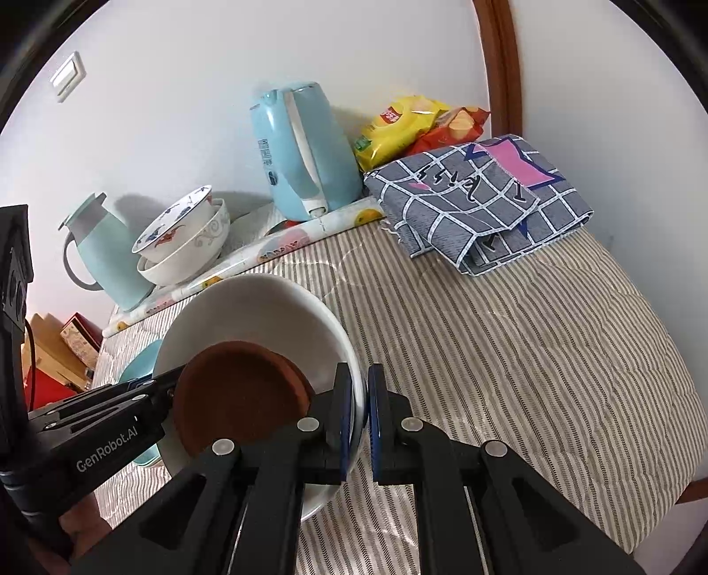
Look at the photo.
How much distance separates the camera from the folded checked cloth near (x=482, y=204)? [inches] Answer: 11.5 inches
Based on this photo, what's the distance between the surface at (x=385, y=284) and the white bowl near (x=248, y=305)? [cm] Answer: 18.5 centimetres
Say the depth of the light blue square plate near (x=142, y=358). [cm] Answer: 26.5 centimetres
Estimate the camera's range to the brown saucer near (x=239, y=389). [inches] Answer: 4.7 inches
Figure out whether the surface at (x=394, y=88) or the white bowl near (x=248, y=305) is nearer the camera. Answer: The white bowl near (x=248, y=305)
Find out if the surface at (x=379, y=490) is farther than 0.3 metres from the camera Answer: No
